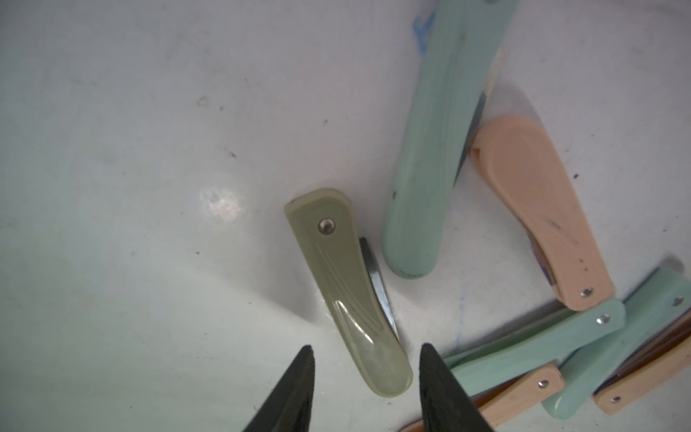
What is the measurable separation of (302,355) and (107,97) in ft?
0.309

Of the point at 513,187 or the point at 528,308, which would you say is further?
the point at 528,308

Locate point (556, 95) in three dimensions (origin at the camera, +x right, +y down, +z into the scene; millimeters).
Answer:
(68, -39, 83)

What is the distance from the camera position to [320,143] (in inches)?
3.13

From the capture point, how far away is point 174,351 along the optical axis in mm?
103

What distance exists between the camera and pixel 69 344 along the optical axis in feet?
0.315

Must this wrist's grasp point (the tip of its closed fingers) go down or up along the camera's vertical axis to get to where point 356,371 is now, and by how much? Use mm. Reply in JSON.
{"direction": "down", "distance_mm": 22}

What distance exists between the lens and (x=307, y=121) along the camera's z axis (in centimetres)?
7.7

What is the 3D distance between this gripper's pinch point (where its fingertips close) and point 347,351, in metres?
0.022

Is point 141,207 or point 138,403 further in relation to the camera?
point 138,403

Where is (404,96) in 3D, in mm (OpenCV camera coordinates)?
(15, -36, 78)

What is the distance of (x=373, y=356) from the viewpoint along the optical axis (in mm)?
104

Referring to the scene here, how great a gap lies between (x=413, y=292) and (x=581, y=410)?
16.1 cm

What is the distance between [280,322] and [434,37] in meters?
0.111

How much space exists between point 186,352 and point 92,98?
0.093 metres

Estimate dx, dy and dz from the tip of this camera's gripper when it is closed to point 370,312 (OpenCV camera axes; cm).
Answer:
(0.5, -1.5, 0.1)

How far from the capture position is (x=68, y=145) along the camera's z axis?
7.1 centimetres

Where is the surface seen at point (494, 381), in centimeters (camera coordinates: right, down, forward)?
(6.9, 7.8, 12.2)

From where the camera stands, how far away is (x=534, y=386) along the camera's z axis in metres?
0.129

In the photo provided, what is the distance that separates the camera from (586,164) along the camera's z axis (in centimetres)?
9.4

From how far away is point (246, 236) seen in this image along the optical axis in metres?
0.088

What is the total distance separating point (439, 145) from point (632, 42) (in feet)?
0.238

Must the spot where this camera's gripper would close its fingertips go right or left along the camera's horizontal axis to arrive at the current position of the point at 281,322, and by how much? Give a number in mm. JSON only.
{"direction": "left", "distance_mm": 32}

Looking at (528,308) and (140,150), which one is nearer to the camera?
(140,150)
